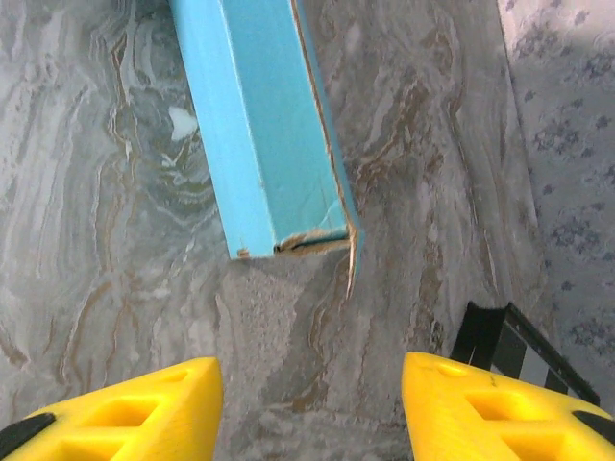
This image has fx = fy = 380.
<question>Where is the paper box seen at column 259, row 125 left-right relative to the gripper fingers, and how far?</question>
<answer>0.016 meters left</answer>
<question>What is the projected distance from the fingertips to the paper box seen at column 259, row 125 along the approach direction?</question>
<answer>~0.050 meters</answer>
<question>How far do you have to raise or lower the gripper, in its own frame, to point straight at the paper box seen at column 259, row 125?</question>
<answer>0.052 meters up</answer>
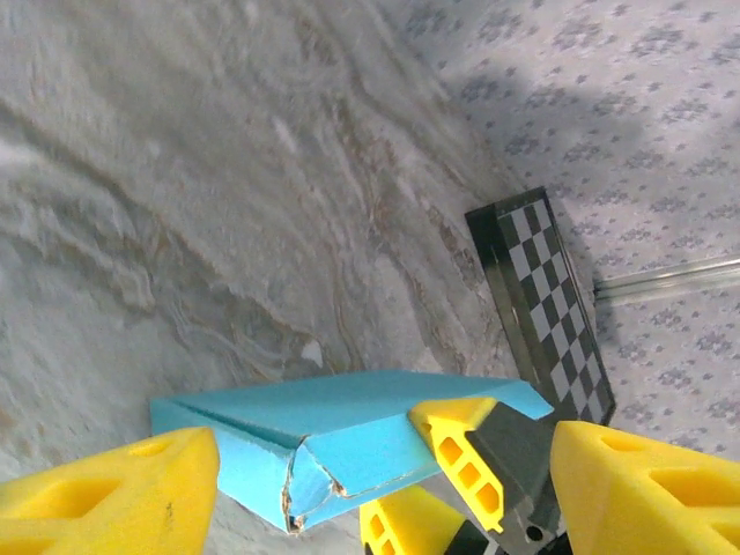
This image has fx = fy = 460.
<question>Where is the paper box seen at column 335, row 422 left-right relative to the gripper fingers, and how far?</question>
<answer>0.020 meters left</answer>
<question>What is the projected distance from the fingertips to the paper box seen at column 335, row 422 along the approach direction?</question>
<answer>~0.084 meters</answer>
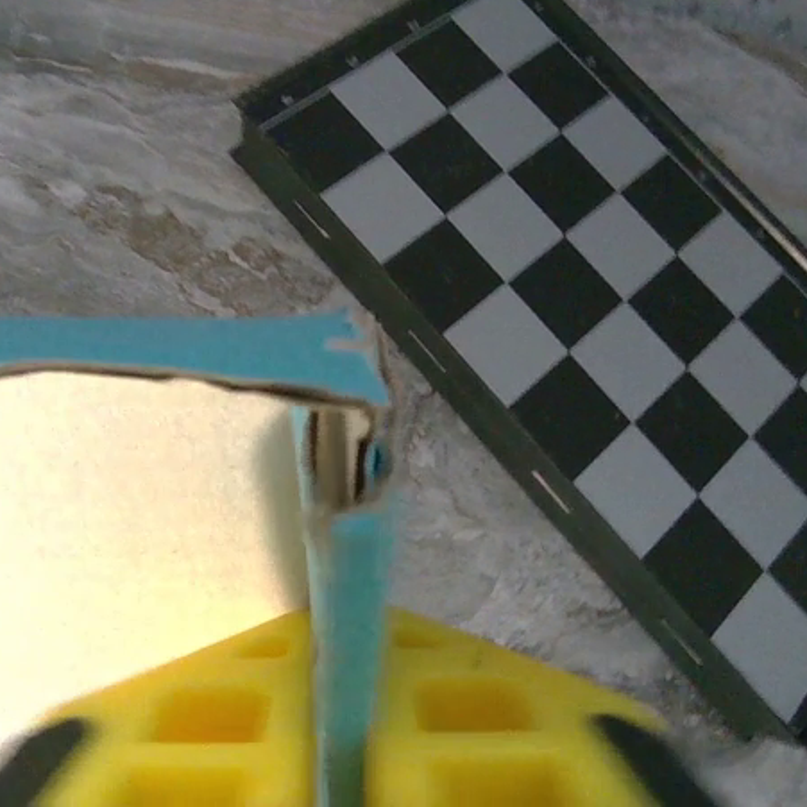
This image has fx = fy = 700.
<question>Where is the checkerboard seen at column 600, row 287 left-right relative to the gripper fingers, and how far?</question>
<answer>0.119 meters right</answer>
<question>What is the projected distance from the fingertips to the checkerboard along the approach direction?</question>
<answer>~0.229 meters</answer>
